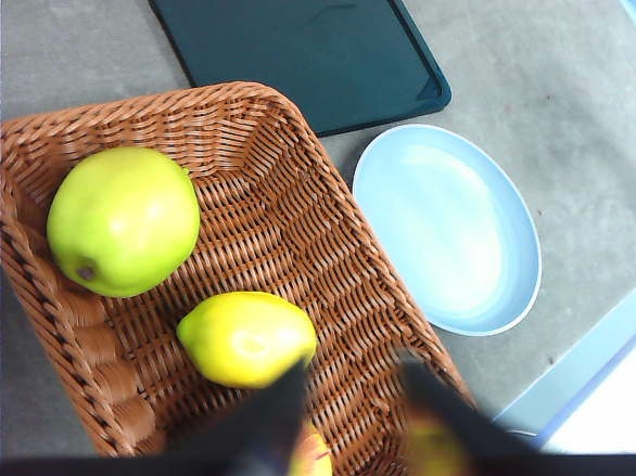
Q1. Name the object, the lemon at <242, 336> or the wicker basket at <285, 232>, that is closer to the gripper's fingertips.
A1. the lemon

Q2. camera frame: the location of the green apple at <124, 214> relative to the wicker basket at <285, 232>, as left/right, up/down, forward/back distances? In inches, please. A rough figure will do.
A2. 2 in left / 0 in up / 5 in back

